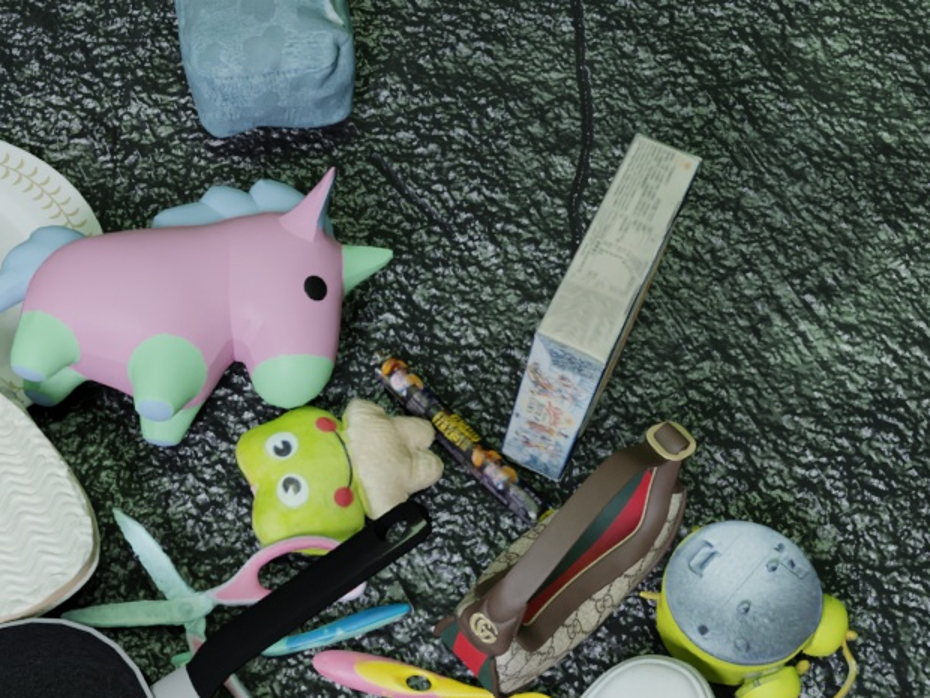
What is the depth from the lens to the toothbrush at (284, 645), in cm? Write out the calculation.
Opposite edges: (173, 665), (410, 608)
Actual size parallel to the image plane ≈ 13.4 cm
Size in pixels = sqrt((410 - 173)^2 + (665 - 608)^2) = 244 px
Focal length ≈ 1380 px
Distance = focal length * actual size / size in pixels = 1380 * 13.4 / 244 = 75.8 cm
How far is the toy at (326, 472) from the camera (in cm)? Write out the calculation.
Opposite edges: (238, 468), (443, 468)
Actual size parallel to the image plane ≈ 11.7 cm
Size in pixels = 443 - 238 = 205 px
Distance = focal length * actual size / size in pixels = 1380 * 11.7 / 205 = 78.8 cm
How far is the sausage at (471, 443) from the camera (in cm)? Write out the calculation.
Opposite edges: (380, 362), (539, 516)
Actual size parallel to the image plane ≈ 13.1 cm
Size in pixels = sqrt((539 - 380)^2 + (516 - 362)^2) = 221 px
Distance = focal length * actual size / size in pixels = 1380 * 13.1 / 221 = 81.8 cm
